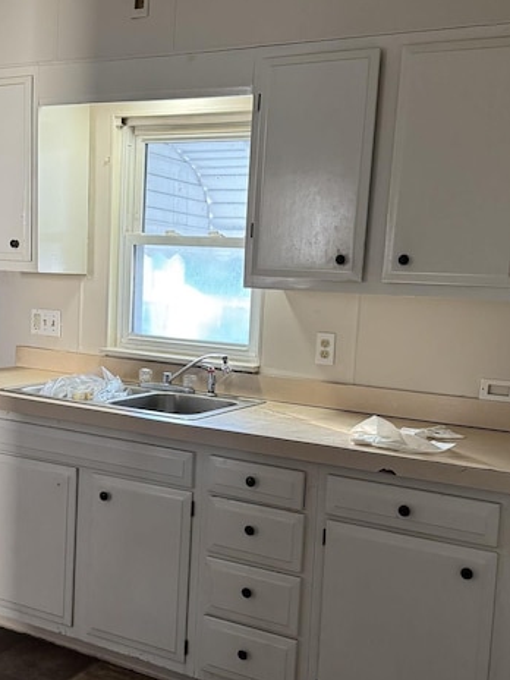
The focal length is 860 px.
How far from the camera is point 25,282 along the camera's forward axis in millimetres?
3804

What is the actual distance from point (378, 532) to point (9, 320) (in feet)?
7.09

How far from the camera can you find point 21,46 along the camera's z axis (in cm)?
341

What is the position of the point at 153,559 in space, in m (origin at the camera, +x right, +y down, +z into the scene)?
(-0.34, 0.72, 2.77)

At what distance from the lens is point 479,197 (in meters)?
2.58

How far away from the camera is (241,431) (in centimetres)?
258

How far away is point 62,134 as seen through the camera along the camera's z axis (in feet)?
11.3

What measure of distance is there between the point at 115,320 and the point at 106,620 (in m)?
1.29

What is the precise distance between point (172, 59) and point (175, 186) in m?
0.56

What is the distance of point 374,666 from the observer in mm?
2425

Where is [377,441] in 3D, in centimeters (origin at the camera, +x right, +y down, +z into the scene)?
(34, 29, 244)

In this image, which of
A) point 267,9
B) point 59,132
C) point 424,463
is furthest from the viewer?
point 59,132

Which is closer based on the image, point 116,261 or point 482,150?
point 482,150

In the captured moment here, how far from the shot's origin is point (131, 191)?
359 centimetres

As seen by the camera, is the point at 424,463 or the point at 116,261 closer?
the point at 424,463

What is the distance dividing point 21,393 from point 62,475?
37cm

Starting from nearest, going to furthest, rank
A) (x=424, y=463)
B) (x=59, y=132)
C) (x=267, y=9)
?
(x=424, y=463), (x=267, y=9), (x=59, y=132)

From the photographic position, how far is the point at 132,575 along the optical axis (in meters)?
2.82

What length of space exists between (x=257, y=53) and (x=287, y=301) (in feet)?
2.82

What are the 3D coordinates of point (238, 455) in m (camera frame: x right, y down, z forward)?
(-0.05, 0.35, 2.60)

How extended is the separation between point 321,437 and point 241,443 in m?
0.24

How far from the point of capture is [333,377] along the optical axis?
3090mm

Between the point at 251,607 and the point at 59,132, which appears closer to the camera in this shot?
the point at 251,607
